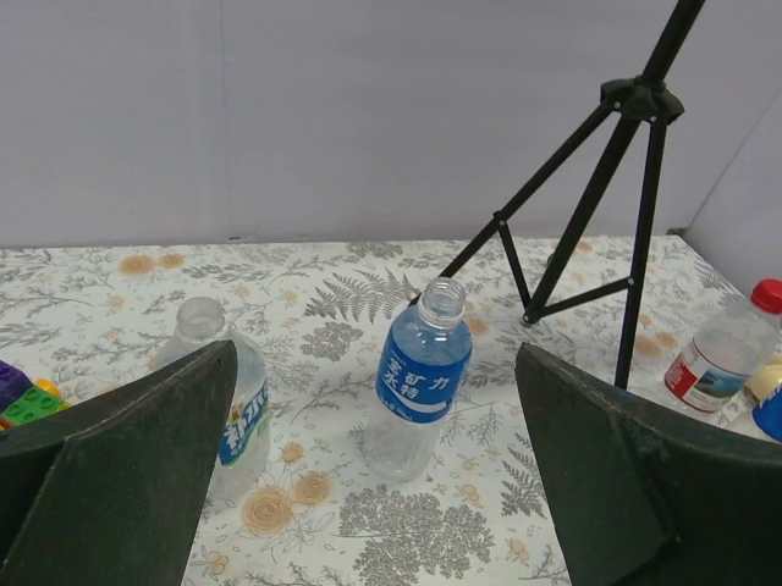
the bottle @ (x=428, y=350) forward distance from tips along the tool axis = 0.099 meters
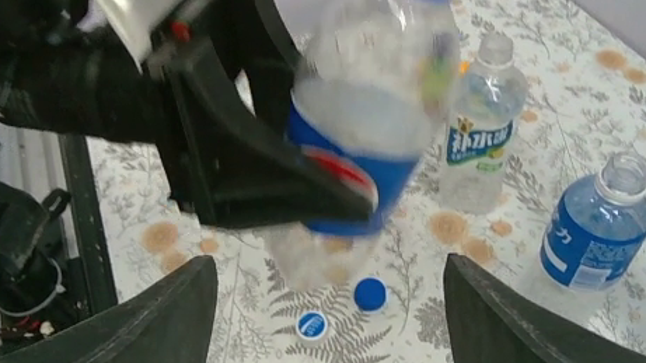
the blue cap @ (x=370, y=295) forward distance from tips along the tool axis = 0.184 meters
